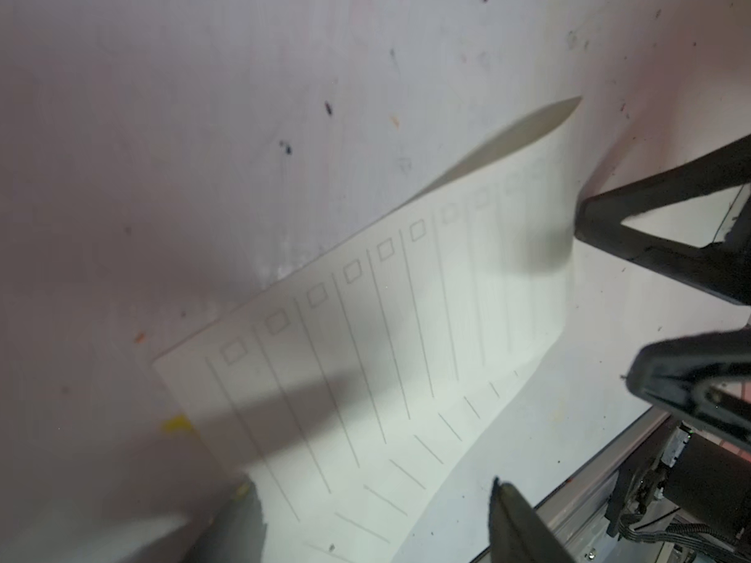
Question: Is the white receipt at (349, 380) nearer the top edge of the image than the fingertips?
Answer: yes

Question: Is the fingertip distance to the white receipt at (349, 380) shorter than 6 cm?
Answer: yes

